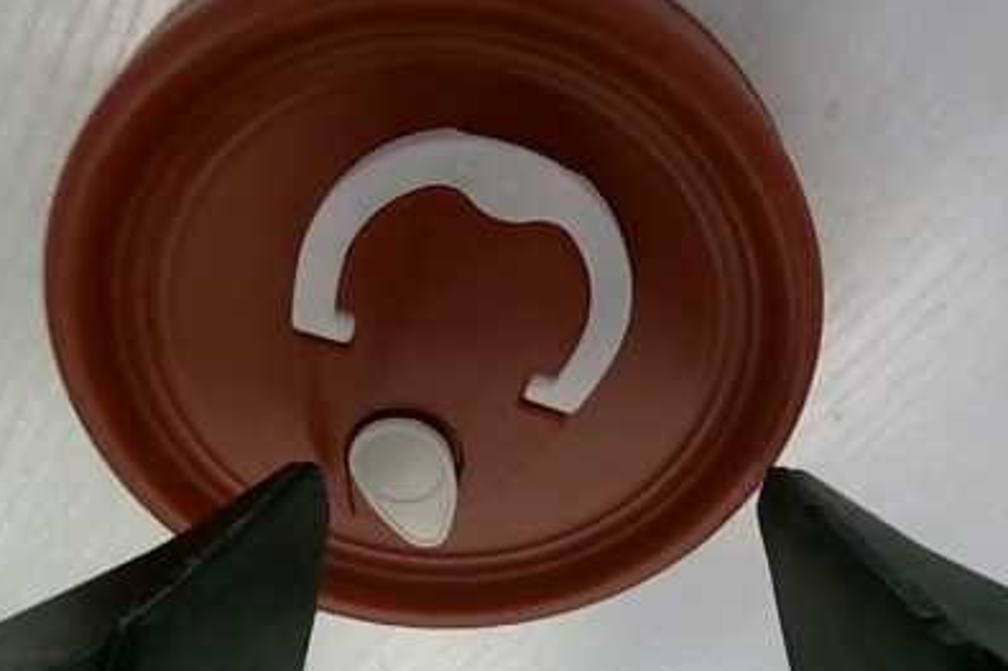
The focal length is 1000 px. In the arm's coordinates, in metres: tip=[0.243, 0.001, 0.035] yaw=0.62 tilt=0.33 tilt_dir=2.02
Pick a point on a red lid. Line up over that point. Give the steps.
Red lid: at (358, 39)
Spot straight below the gripper: (546, 453)
Error right in the image ≈ -0.024 m
Error up in the image ≈ 0.065 m
Image right, in the arm's axes = (cos(yaw), sin(yaw)) = (cos(0.62), sin(0.62)) = (0.814, 0.581)
Image up, in the arm's axes = (-sin(yaw), cos(yaw)) = (-0.581, 0.814)
Move = error right × image right + error up × image up = -0.024 × (0.814, 0.581) + 0.065 × (-0.581, 0.814) = (-0.057, 0.039) m
Goal = tip + move = (0.243, 0.001) + (-0.057, 0.039) = (0.186, 0.040) m
Distance to move = √((-0.057)² + 0.039²) = 0.069 m
Lined up before moving (within 0.02 m)? 0.069 ≥ 0.02, so no
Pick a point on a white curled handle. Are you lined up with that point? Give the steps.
White curled handle: at (504, 179)
Spot straight below the gripper: (546, 453)
Error right in the image ≈ -0.006 m
Error up in the image ≈ 0.047 m
Image right, in the arm's axes = (cos(yaw), sin(yaw)) = (cos(0.62), sin(0.62)) = (0.814, 0.581)
Image up, in the arm's axes = (-sin(yaw), cos(yaw)) = (-0.581, 0.814)
Move = error right × image right + error up × image up = -0.006 × (0.814, 0.581) + 0.047 × (-0.581, 0.814) = (-0.032, 0.035) m
Goal = tip + move = (0.243, 0.001) + (-0.032, 0.035) = (0.211, 0.036) m
Distance to move = √((-0.032)² + 0.035²) = 0.047 m
Lined up (within 0.02 m)? 0.047 ≥ 0.02, so no
